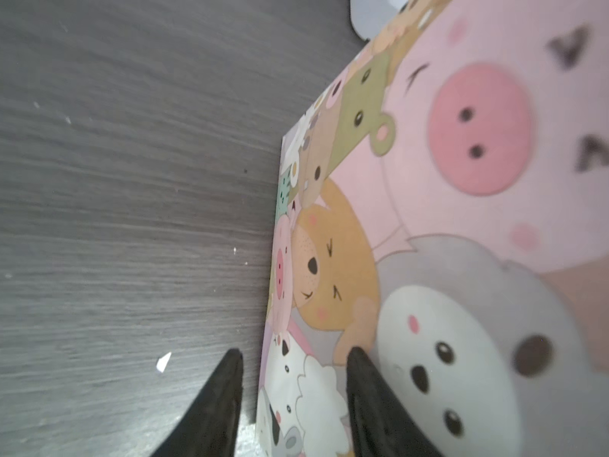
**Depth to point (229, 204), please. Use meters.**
It's roughly 0.183m from the lens.

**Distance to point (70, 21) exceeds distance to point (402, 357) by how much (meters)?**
The gap is 0.060m.

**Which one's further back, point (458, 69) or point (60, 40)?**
Point (60, 40) is the more distant one.

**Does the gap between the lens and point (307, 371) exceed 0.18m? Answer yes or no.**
No.

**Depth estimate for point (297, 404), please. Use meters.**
About 0.128m.

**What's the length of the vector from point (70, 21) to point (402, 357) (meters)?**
Roughly 0.231m in a straight line.

